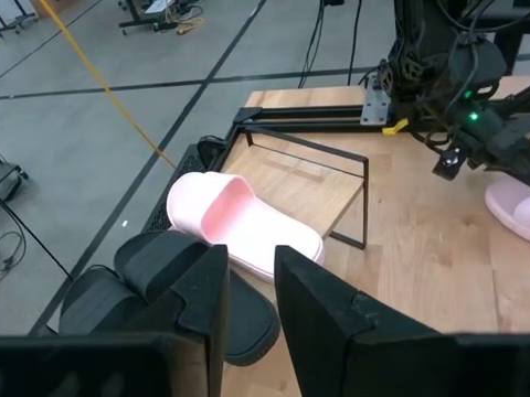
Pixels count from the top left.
the way the black slide at pixel (158, 254) has to move sideways to be horizontally centred in the shot: right.
As viewed by the camera, the gripper fingers sit, relative to the pink slide at pixel (216, 211), on the right.
